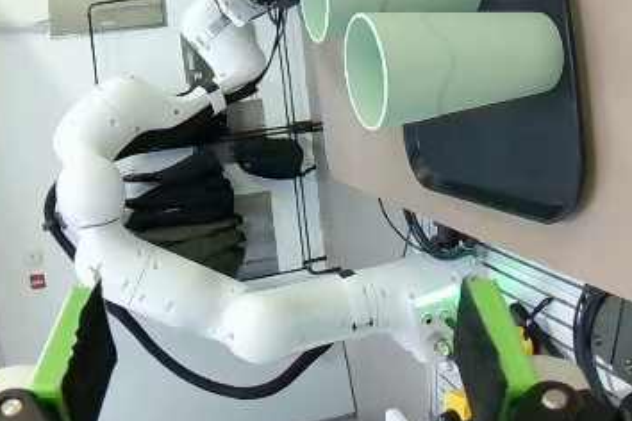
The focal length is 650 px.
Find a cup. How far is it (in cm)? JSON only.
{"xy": [418, 66], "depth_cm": 43.5}
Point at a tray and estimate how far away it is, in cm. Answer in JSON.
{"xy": [509, 156], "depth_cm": 57.5}
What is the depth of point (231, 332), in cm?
90.6
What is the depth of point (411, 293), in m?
0.975
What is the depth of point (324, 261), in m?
4.465
